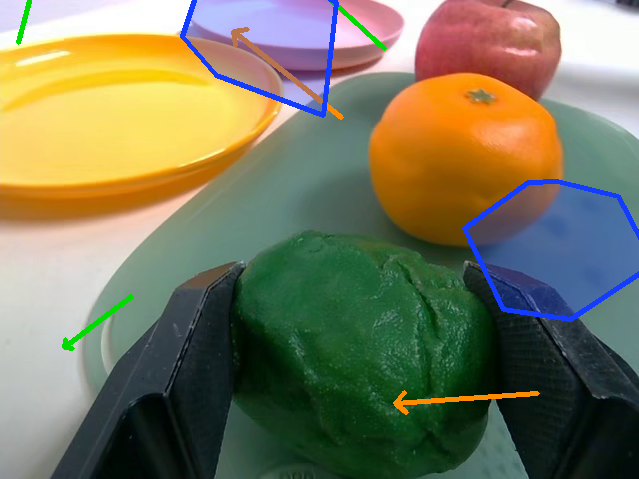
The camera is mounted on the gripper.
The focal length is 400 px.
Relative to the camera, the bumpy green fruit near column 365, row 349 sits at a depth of 7.3 centimeters.
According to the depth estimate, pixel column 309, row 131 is 23.6 centimeters from the camera.
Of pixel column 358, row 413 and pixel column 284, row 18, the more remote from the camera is pixel column 284, row 18.
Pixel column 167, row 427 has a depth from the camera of 6.0 centimeters.
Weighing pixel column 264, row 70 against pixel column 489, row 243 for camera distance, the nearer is pixel column 489, row 243.
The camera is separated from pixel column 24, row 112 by 23.2 centimeters.
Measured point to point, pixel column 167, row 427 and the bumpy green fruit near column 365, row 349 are 3.5 centimeters apart.
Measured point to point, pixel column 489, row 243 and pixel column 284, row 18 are 35.2 centimeters apart.
